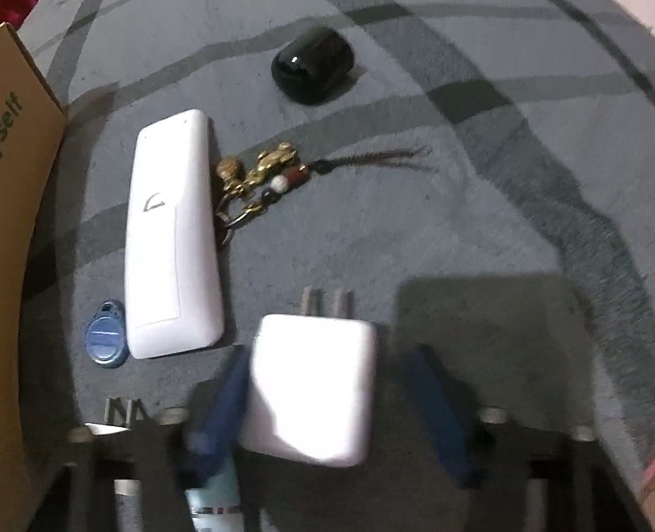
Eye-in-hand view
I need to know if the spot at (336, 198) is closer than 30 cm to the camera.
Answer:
yes
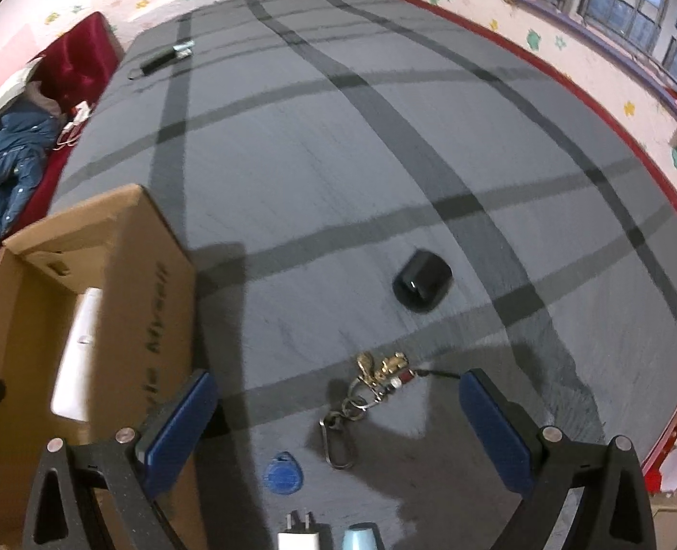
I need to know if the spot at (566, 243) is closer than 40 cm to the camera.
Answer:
yes
